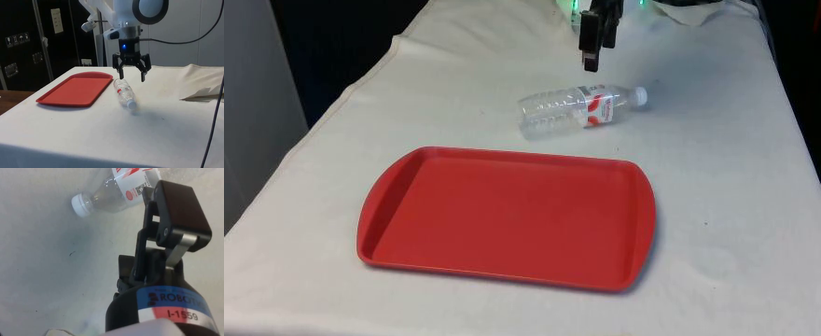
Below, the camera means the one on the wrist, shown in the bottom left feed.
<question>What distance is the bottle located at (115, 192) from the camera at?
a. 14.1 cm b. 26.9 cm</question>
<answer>b. 26.9 cm</answer>
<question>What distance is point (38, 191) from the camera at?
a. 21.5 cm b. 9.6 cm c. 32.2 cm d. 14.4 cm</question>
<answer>c. 32.2 cm</answer>
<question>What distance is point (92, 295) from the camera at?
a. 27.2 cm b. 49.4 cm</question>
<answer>b. 49.4 cm</answer>
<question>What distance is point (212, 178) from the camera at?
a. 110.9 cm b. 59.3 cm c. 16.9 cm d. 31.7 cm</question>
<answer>d. 31.7 cm</answer>
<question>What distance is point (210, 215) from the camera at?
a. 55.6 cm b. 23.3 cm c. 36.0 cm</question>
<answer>c. 36.0 cm</answer>
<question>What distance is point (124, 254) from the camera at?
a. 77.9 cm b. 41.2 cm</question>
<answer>b. 41.2 cm</answer>
